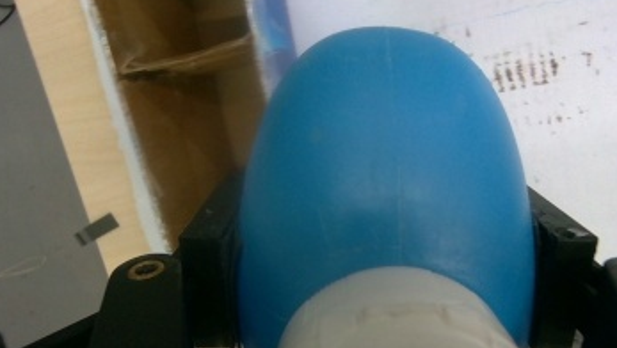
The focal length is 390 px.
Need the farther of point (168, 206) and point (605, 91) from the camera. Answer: Point (605, 91).
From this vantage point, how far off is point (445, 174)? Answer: 7.0 cm.
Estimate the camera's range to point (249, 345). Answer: 7.8 cm.
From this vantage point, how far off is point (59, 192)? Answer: 121.0 cm.
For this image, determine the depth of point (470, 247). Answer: 6.8 cm.
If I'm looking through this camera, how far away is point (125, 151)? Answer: 47.2 cm.
